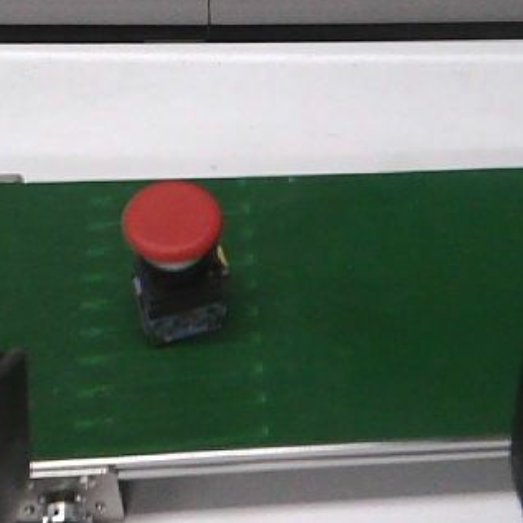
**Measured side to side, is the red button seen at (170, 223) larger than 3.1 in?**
No.

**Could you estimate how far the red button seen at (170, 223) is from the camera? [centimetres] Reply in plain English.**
The red button seen at (170, 223) is at a depth of 31.0 cm.

